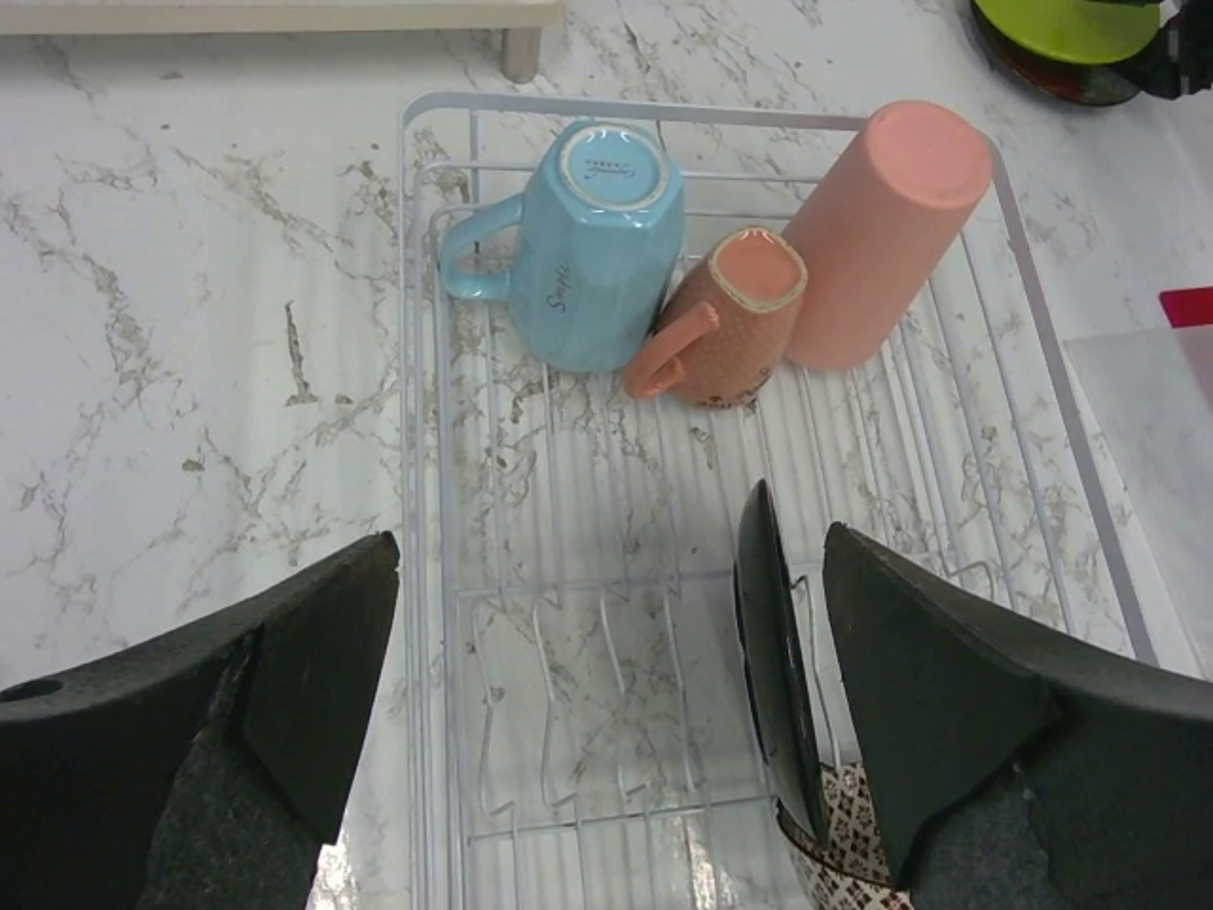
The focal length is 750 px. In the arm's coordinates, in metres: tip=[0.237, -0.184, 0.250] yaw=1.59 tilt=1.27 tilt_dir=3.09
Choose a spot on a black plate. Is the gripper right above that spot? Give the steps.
Black plate: at (778, 681)
Where the gripper would land: (518, 671)
Offset right in the picture ≈ 0.078 m
Offset up in the picture ≈ -0.015 m
Picture right, in the arm's axes = (cos(yaw), sin(yaw)) = (cos(1.59), sin(1.59)) = (-0.019, 1.000)
Picture up, in the arm's axes = (-sin(yaw), cos(yaw)) = (-1.000, -0.019)
Move = offset right × picture right + offset up × picture up = 0.078 × (-0.019, 1.000) + (-0.015) × (-1.000, -0.019) = (0.014, 0.078) m
Target = tip + move = (0.237, -0.184) + (0.014, 0.078) = (0.251, -0.106) m
Distance to move = √(0.014² + 0.078²) = 0.079 m
Lined up (within 0.02 m)? 0.079 ≥ 0.02, so no
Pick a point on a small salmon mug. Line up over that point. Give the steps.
Small salmon mug: at (713, 351)
Where the gripper would land: (518, 671)
Offset right in the picture ≈ 0.082 m
Offset up in the picture ≈ 0.143 m
Picture right, in the arm's axes = (cos(yaw), sin(yaw)) = (cos(1.59), sin(1.59)) = (-0.019, 1.000)
Picture up, in the arm's axes = (-sin(yaw), cos(yaw)) = (-1.000, -0.019)
Move = offset right × picture right + offset up × picture up = 0.082 × (-0.019, 1.000) + 0.143 × (-1.000, -0.019) = (-0.145, 0.079) m
Target = tip + move = (0.237, -0.184) + (-0.145, 0.079) = (0.092, -0.105) m
Distance to move = √((-0.145)² + 0.079²) = 0.165 m
Lined up to begin with (within 0.02 m)? 0.165 ≥ 0.02, so no
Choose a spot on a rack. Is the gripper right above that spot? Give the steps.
Rack: at (588, 772)
Where the gripper would land: (518, 671)
Offset right in the picture ≈ 0.035 m
Offset up in the picture ≈ -0.047 m
Picture right, in the arm's axes = (cos(yaw), sin(yaw)) = (cos(1.59), sin(1.59)) = (-0.019, 1.000)
Picture up, in the arm's axes = (-sin(yaw), cos(yaw)) = (-1.000, -0.019)
Move = offset right × picture right + offset up × picture up = 0.035 × (-0.019, 1.000) + (-0.047) × (-1.000, -0.019) = (0.046, 0.036) m
Target = tip + move = (0.237, -0.184) + (0.046, 0.036) = (0.283, -0.148) m
Distance to move = √(0.046² + 0.036²) = 0.058 m
Lined up (within 0.02 m)? 0.058 ≥ 0.02, so no
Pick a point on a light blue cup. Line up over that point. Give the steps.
Light blue cup: at (599, 218)
Where the gripper would land: (518, 671)
Offset right in the picture ≈ 0.015 m
Offset up in the picture ≈ 0.167 m
Picture right, in the arm's axes = (cos(yaw), sin(yaw)) = (cos(1.59), sin(1.59)) = (-0.019, 1.000)
Picture up, in the arm's axes = (-sin(yaw), cos(yaw)) = (-1.000, -0.019)
Move = offset right × picture right + offset up × picture up = 0.015 × (-0.019, 1.000) + 0.167 × (-1.000, -0.019) = (-0.167, 0.012) m
Target = tip + move = (0.237, -0.184) + (-0.167, 0.012) = (0.070, -0.172) m
Distance to move = √((-0.167)² + 0.012²) = 0.167 m
Lined up to begin with (within 0.02 m)? 0.167 ≥ 0.02, so no
